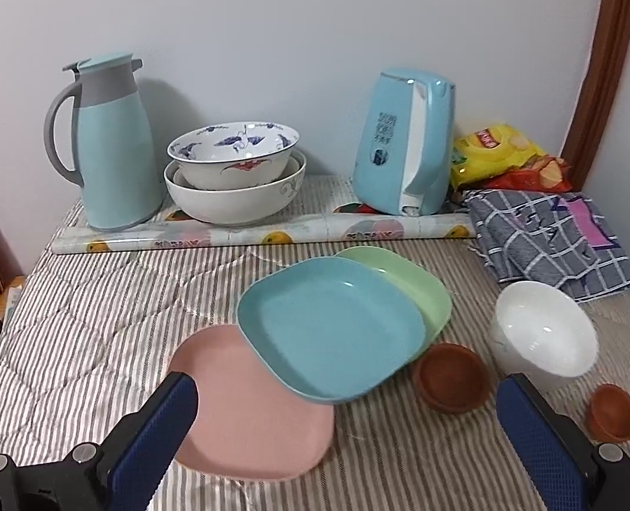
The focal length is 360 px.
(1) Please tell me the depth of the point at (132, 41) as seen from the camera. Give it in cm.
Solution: 43.2 centimeters.
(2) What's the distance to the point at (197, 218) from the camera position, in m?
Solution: 0.444 meters.
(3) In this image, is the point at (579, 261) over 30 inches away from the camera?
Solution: No.
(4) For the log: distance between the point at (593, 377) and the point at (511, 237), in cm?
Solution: 20.3 centimeters.
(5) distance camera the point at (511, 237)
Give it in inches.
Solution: 15.8 inches.
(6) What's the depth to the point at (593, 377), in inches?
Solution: 12.0 inches.
